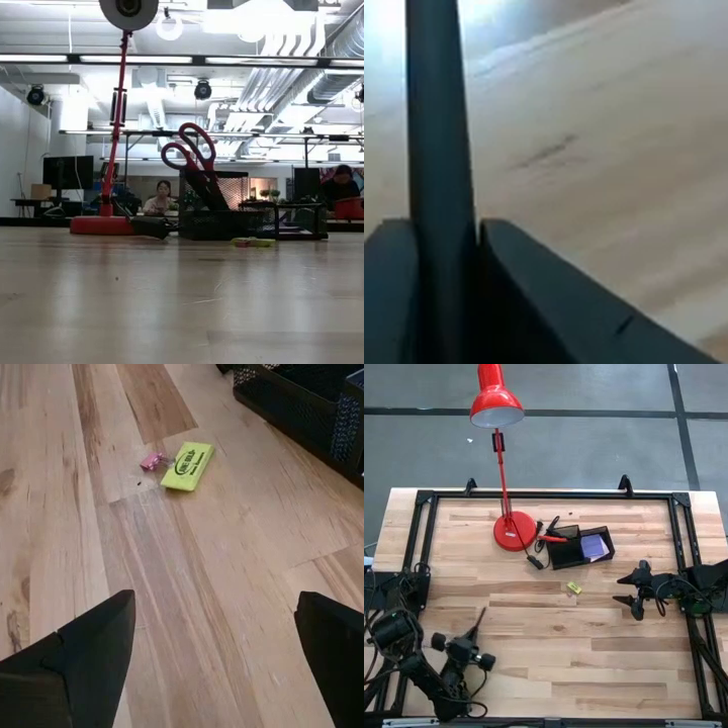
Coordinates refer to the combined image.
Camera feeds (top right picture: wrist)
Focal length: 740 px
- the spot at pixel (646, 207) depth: 156mm
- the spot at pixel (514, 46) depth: 191mm
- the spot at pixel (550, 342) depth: 75mm
